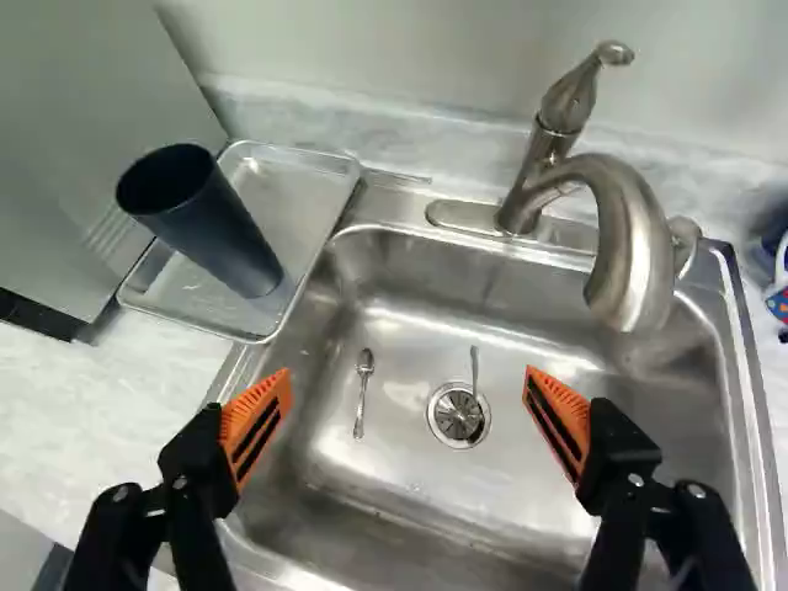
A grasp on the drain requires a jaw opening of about 11.3 cm.
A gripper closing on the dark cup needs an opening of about 8.1 cm.
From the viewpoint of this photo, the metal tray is 47.8 cm away.
